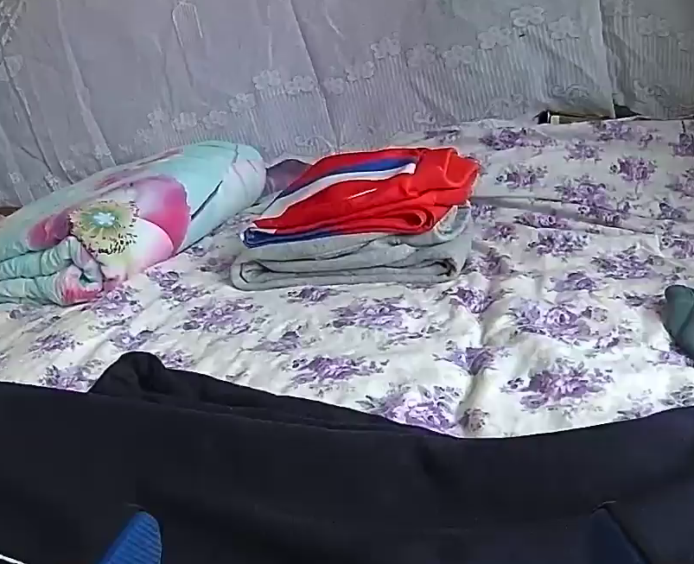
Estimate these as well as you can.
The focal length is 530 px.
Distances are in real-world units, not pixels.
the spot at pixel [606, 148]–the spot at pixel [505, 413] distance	52 cm
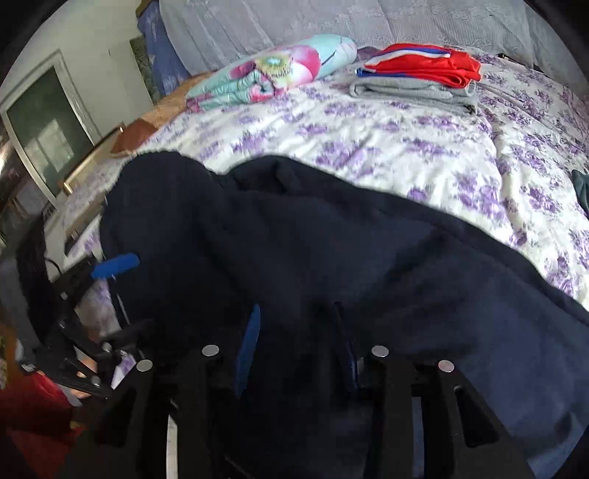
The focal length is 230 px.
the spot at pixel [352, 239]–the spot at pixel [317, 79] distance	54 cm
